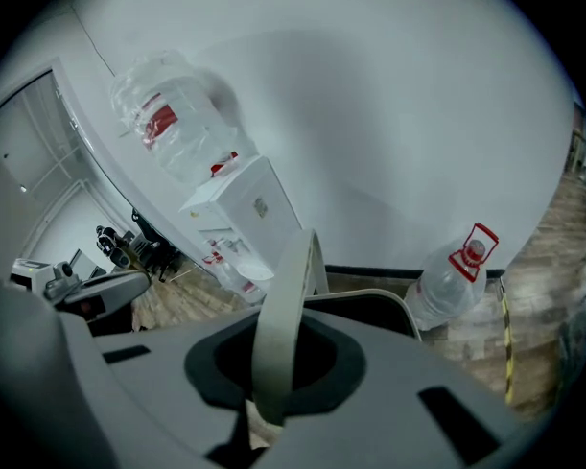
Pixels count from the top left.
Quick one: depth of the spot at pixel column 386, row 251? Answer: approximately 627 mm
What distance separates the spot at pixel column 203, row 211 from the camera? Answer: approximately 368 mm
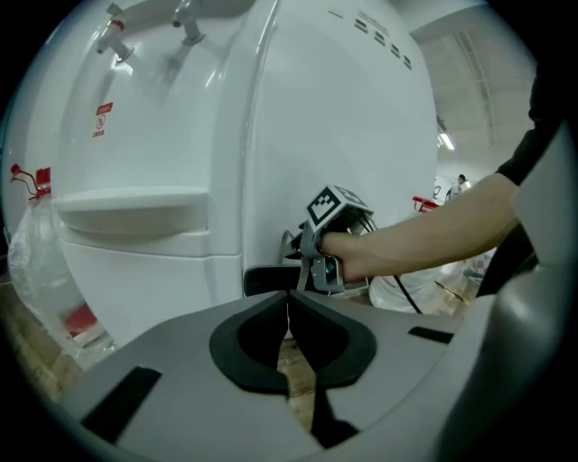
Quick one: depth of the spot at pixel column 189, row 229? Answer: approximately 102 mm
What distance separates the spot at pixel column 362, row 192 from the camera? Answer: approximately 461 mm
